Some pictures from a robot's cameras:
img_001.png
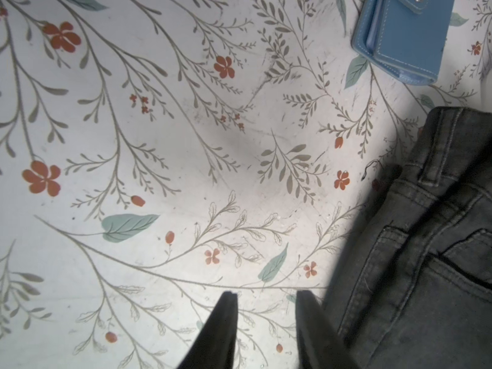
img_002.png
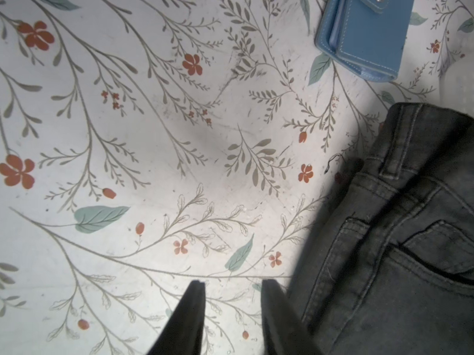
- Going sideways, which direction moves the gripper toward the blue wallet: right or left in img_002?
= right
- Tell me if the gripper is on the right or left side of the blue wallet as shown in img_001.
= left
